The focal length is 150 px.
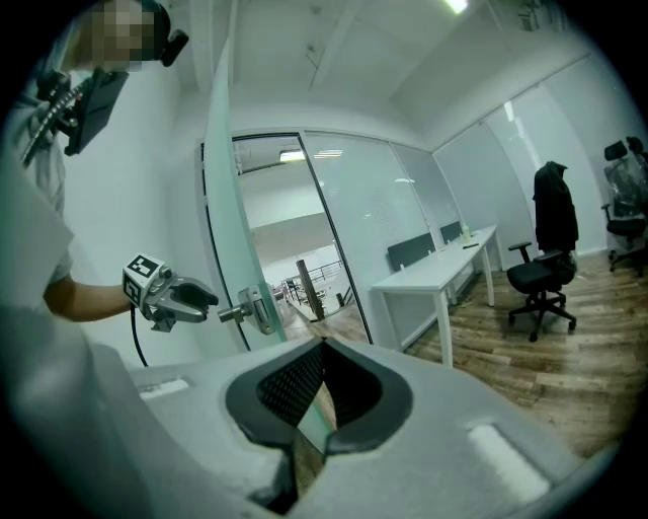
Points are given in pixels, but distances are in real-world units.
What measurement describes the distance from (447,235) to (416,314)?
3.848 feet

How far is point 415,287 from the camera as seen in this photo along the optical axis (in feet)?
2.622

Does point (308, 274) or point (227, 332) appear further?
point (308, 274)

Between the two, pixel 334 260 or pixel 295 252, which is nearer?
pixel 295 252

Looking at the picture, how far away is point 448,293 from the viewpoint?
161.0 cm

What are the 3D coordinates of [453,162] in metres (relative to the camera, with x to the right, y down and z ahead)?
(2.090, -1.623, 1.869)

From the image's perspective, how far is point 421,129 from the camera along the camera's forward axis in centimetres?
200.8

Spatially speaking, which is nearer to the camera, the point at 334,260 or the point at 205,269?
the point at 205,269

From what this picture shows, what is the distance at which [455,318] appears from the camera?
1.310 m

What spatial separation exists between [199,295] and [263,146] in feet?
9.147

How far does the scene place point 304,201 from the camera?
2.945 metres

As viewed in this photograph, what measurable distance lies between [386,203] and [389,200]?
0.066 meters

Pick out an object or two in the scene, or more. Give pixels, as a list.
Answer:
- handle [243,310]

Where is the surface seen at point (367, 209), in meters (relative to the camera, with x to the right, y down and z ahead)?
(0.357, -0.461, 1.337)

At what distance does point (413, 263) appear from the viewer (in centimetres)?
140.1

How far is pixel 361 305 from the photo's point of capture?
117.7 centimetres

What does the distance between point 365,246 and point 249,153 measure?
2524mm

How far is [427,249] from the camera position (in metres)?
1.510
